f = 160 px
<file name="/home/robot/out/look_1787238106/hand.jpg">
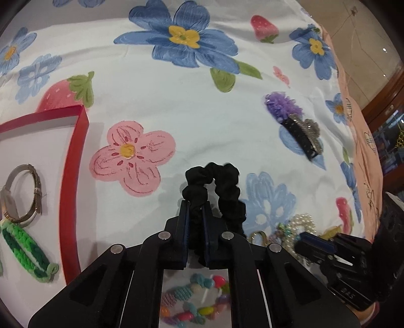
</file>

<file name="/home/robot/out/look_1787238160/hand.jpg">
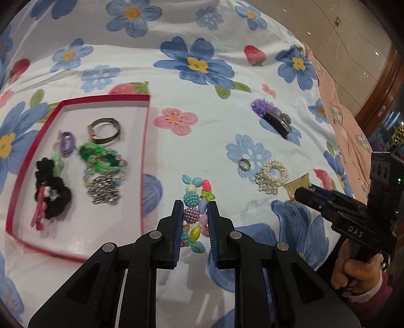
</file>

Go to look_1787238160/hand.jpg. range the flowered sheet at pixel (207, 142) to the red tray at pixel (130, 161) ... 135mm
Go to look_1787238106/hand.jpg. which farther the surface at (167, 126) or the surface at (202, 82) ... The surface at (202, 82)
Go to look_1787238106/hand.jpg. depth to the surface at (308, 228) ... 156mm
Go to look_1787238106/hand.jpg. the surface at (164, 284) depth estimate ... 97mm
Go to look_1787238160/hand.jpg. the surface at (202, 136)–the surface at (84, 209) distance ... 221mm
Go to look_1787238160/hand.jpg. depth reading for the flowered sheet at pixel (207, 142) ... 272mm
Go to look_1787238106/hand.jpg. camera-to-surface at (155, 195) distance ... 130mm
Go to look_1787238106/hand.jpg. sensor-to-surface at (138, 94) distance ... 167mm
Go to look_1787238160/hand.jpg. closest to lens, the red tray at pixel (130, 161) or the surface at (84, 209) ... The surface at (84, 209)
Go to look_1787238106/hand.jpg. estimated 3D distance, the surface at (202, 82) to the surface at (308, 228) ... 255mm
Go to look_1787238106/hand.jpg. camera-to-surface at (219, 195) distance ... 115mm
